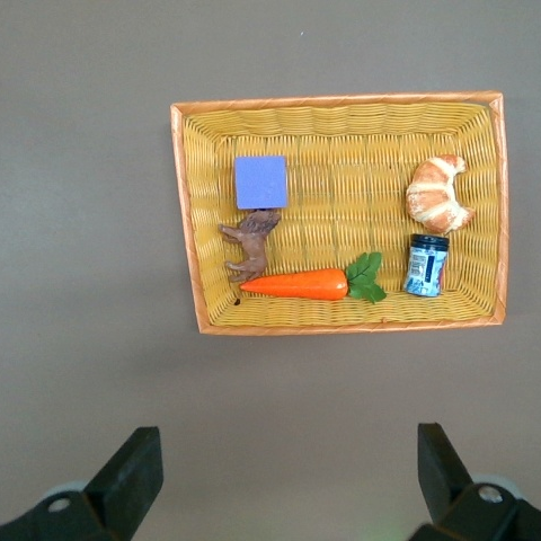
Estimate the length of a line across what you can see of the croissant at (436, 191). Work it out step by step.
Real span ≈ 9.8 cm
Edge pixels: (430, 158), (445, 234)
Span in pixels = sqrt((445 - 430)^2 + (234 - 158)^2) = 77 px
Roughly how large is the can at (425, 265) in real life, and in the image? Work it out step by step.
Real span ≈ 8.0 cm
Edge pixels: (421, 295), (431, 235)
Span in pixels = sqrt((431 - 421)^2 + (295 - 235)^2) = 61 px
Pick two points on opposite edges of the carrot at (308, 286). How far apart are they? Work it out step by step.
Real span ≈ 15.5 cm
Edge pixels: (260, 293), (374, 277)
Span in pixels = sqrt((374 - 260)^2 + (293 - 277)^2) = 115 px
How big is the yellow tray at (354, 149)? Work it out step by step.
Real span ≈ 39.6 cm
Edge pixels: (183, 220), (507, 207)
Span in pixels = sqrt((507 - 183)^2 + (220 - 207)^2) = 324 px
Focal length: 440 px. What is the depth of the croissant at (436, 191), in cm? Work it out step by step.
Distance = focal length * real span / span in pixels = 440 * 9.8 / 77 = 56.0 cm
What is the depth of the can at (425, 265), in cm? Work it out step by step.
Distance = focal length * real span / span in pixels = 440 * 8.0 / 61 = 57.7 cm
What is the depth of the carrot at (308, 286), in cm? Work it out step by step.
Distance = focal length * real span / span in pixels = 440 * 15.5 / 115 = 59.3 cm
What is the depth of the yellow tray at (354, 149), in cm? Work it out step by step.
Distance = focal length * real span / span in pixels = 440 * 39.6 / 324 = 53.8 cm
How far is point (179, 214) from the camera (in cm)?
59.0
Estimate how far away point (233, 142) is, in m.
0.574
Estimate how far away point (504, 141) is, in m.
0.521
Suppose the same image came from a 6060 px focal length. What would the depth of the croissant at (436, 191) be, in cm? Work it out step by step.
Distance = focal length * real span / span in pixels = 6060 * 9.8 / 77 = 771.3 cm
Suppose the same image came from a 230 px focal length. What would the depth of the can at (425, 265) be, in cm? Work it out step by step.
Distance = focal length * real span / span in pixels = 230 * 8.0 / 61 = 30.2 cm
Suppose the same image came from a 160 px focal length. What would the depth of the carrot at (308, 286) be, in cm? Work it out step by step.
Distance = focal length * real span / span in pixels = 160 * 15.5 / 115 = 21.6 cm
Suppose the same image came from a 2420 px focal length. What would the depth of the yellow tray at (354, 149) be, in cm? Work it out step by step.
Distance = focal length * real span / span in pixels = 2420 * 39.6 / 324 = 295.8 cm
